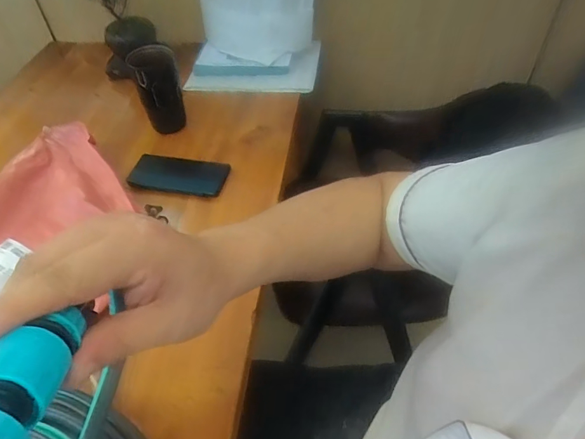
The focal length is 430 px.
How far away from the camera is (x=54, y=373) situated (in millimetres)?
186

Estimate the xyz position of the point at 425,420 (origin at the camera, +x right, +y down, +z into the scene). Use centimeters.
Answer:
(9.9, 14.9, 32.3)

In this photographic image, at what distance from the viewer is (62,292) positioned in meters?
0.201

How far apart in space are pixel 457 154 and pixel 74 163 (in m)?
0.911

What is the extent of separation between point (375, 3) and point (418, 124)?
350 mm

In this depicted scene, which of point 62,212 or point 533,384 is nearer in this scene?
point 533,384

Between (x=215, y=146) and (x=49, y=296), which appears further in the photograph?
(x=215, y=146)

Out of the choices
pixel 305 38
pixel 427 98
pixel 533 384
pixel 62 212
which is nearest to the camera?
pixel 533 384

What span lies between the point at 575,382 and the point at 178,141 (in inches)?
29.62

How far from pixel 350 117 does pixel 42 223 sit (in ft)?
2.435

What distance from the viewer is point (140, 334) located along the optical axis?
0.230m

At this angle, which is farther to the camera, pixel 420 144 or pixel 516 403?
pixel 420 144

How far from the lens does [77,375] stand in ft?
0.675

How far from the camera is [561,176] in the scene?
0.282 meters

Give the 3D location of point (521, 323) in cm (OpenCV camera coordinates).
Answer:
(14.0, 6.3, 26.6)

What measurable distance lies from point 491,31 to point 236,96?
849mm

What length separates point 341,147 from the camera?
120.4cm

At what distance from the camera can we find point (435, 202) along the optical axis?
0.378 m

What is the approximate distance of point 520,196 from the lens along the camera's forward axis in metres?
0.302

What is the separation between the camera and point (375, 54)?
1399 millimetres

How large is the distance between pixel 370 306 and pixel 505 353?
712 mm

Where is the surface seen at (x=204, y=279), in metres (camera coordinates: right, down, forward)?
(-0.054, 0.037, 0.263)

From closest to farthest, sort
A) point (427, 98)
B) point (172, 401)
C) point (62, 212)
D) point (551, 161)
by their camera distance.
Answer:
point (551, 161) < point (172, 401) < point (62, 212) < point (427, 98)
